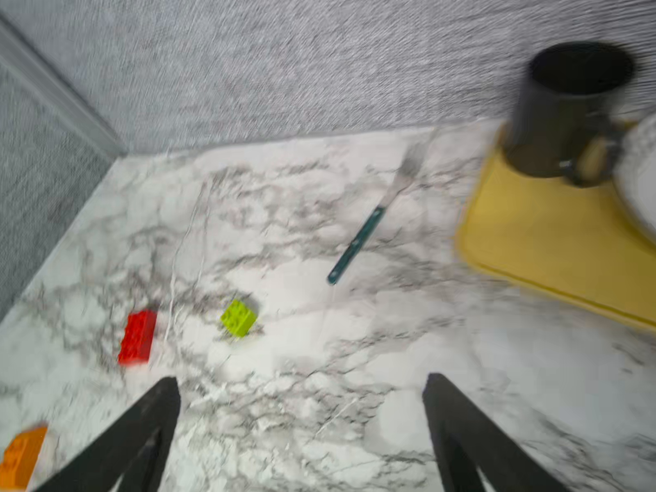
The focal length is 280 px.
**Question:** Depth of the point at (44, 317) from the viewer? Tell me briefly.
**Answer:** It's about 43.9 centimeters away.

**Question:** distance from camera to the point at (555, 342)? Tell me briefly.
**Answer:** It's about 26.6 centimeters away.

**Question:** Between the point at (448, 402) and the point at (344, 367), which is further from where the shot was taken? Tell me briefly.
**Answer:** The point at (344, 367), it's more distant.

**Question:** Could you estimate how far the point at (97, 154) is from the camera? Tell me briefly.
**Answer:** Roughly 61.4 centimeters.

